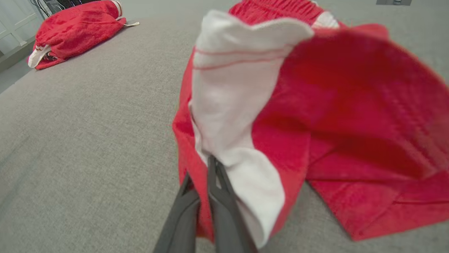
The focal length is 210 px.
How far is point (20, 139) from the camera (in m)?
0.239
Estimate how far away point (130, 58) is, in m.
0.281
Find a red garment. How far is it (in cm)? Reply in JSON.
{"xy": [86, 24], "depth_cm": 35.4}
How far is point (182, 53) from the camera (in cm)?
24.6
